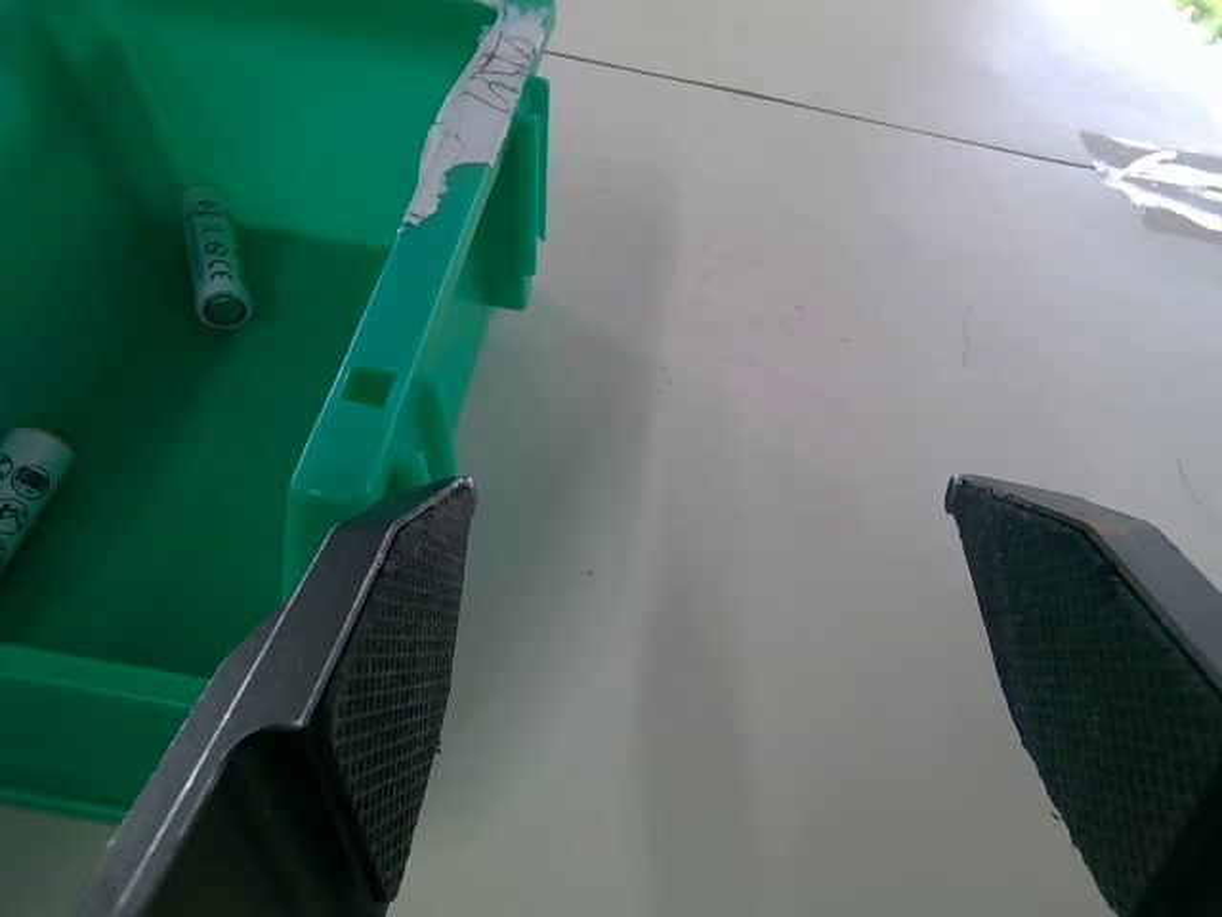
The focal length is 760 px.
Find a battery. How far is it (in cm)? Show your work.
Position in the image: (222, 297)
Edges: (191, 260), (238, 253)
Apparent size = sqrt((238 - 191)^2 + (260 - 253)^2) = 48 px
Real size ≈ 1.2 cm
Distance = focal length * real size / apparent size = 760 * 1.2 / 48 = 19.0 cm
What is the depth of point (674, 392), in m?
0.209
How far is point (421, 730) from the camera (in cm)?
7.5
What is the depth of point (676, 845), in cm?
14.0
